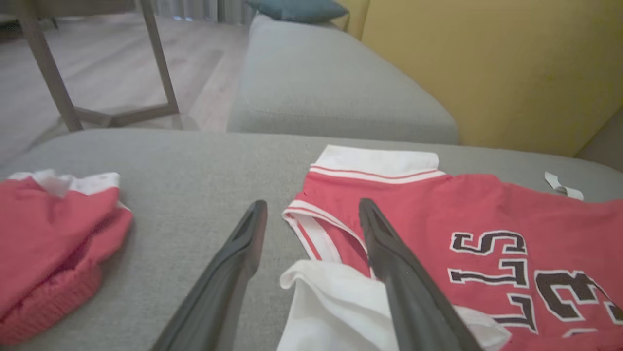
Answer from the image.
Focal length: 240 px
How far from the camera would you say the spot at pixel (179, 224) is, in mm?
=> Around 198 millimeters.
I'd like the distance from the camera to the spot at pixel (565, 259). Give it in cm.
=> That's 20.8 centimeters.
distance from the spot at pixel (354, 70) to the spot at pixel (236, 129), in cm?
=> Roughly 38.0 centimeters.
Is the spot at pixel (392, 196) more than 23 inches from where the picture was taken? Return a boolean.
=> False
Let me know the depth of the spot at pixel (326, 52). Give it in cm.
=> 79.8 centimeters.
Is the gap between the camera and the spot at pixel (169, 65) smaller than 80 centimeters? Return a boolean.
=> False
